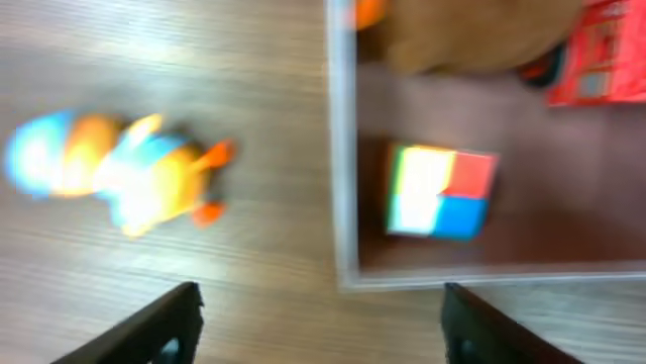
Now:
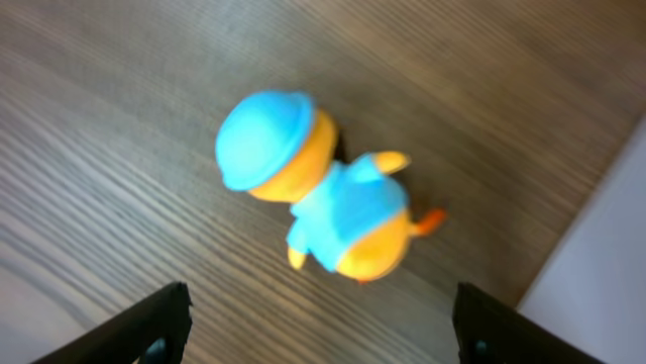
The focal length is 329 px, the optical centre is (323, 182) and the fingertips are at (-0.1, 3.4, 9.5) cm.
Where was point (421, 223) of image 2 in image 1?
[205, 156]
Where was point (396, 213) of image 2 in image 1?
[166, 153]
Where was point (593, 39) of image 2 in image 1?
out of view
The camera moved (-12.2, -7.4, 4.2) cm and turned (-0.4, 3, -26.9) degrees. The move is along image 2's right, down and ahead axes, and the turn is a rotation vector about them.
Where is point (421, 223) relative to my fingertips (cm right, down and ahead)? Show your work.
Match in image 1: (205, 156)
Lens distortion: small
With the camera's turn undone = (205, 156) rotated by (0.4, -3, 26.9) degrees = (211, 98)
Parallax in x = 211 - 421 = -210 px
Pixels from centre = 211 - 323 = -112 px
Depth = (focal length × move right - pixels from centre × move ahead) / parallax = (329 × (-12.2) - (-112) × 4.2) / (-210) = (-4013.8 - (-470.4)) / (-210) = -3543.4 / (-210) = 16.9 cm
Right of the camera = (x - centre x) × depth / focal length = (421 - 323) × 16.9 / 329 = 5.0 cm
Down from the camera = (y - centre y) × depth / focal length = (223 - 182) × 16.9 / 329 = 2.1 cm
From the fingertips = (right, down, depth) - fingertips = (5.0, 2.1, 16.9) - (-0.1, 3.4, 9.5) = (5.1, -1.3, 7.4) cm
Between the fingers? no
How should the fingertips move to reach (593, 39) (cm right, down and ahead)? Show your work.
Match in image 1: out of view, so can't triangulate
Depth ≈ 16.0 cm
Right of the camera ≈ 13.3 cm
Down from the camera ≈ -7.0 cm
From the fingertips = (right, down, depth) - fingertips = (13.3, -7.0, 16.0) - (-0.1, 3.4, 9.5) = (13.4, -10.4, 6.5) cm
Between the fingers? no
